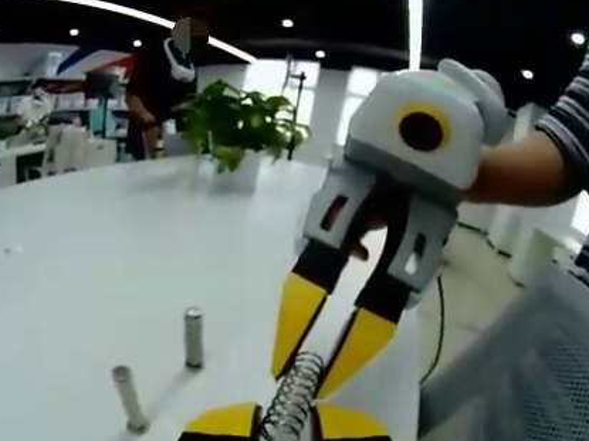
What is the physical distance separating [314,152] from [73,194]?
479.2 centimetres

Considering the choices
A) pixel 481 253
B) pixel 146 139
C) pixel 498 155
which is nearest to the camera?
pixel 498 155

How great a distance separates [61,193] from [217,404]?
2.613 feet

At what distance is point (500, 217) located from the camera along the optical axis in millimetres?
3953

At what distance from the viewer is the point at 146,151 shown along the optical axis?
53.97 inches

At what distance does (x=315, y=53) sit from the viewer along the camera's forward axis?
15.636ft

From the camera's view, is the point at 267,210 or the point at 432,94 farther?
the point at 267,210

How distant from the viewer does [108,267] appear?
1.144ft

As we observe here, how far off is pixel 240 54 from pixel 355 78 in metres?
2.17

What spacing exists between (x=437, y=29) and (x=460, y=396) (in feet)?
14.79

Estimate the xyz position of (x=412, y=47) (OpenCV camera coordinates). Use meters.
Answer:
(1.740, -2.686, 3.770)

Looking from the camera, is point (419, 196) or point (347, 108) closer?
point (419, 196)

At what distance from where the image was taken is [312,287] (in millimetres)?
138

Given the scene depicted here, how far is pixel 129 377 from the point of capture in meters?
0.14

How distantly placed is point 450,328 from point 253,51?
17.858 feet

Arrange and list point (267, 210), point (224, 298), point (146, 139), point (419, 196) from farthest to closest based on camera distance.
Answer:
point (146, 139) → point (267, 210) → point (224, 298) → point (419, 196)

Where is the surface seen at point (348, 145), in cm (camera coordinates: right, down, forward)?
(3.2, -4.5, 17.3)

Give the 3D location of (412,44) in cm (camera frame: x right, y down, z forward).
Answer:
(171.6, -269.4, 370.2)

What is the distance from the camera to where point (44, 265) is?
313mm

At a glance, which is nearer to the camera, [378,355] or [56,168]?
[378,355]

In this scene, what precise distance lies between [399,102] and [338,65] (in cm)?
559.8

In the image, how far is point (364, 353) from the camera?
4.84 inches

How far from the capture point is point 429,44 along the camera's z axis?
3.64 m
